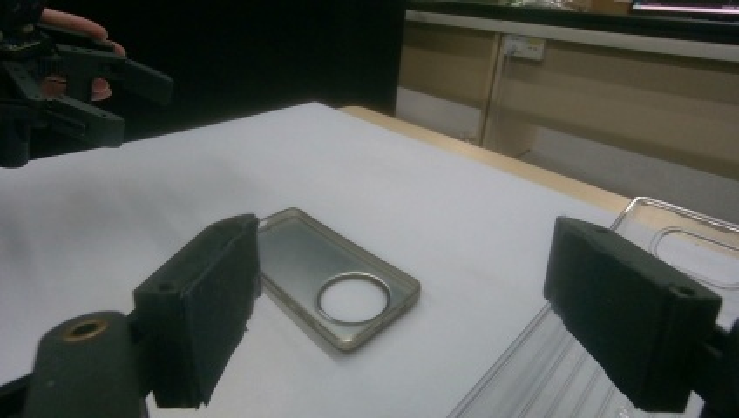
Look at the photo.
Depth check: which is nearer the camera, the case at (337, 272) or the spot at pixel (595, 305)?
The spot at pixel (595, 305).
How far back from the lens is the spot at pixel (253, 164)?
0.477 m.
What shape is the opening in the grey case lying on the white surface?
Round, like a circle
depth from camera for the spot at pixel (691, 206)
1.750 m.
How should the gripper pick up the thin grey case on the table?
Gently, by its outer edges
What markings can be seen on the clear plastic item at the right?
It has thin straight lines running along its lower part.
